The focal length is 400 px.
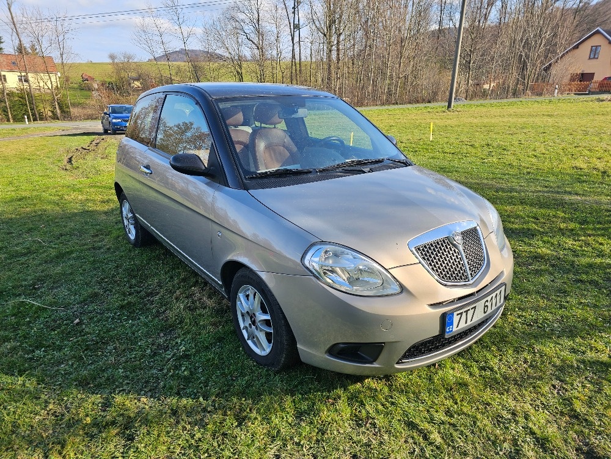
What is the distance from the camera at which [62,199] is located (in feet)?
23.4

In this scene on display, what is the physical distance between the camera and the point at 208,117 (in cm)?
314

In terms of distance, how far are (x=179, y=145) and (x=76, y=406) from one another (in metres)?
2.10

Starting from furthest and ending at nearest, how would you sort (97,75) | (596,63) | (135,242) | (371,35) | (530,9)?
(97,75) → (596,63) → (530,9) → (371,35) → (135,242)

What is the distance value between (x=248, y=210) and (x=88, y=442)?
154cm

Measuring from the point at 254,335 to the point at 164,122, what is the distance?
2.35m

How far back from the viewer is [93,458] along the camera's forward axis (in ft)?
6.75

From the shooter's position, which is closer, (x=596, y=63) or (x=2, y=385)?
(x=2, y=385)

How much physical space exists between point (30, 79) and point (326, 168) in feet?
143

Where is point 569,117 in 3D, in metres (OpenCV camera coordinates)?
(11.97, -5.05, 18.05)

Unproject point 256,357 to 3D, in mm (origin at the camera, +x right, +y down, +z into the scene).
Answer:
(-332, 859, 2688)

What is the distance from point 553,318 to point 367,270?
2027mm

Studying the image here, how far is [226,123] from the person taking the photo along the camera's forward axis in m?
3.07

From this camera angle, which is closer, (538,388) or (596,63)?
(538,388)

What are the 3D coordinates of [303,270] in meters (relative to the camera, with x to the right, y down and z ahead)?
(-0.01, 0.22, 2.15)

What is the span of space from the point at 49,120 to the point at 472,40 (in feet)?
136

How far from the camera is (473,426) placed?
221 centimetres

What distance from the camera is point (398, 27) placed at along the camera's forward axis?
3775cm

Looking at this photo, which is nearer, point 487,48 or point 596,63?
point 487,48

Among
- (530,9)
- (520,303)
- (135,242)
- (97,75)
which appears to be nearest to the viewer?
(520,303)

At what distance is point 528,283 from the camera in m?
3.77

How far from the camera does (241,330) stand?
2.81 metres

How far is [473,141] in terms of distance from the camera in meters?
12.3
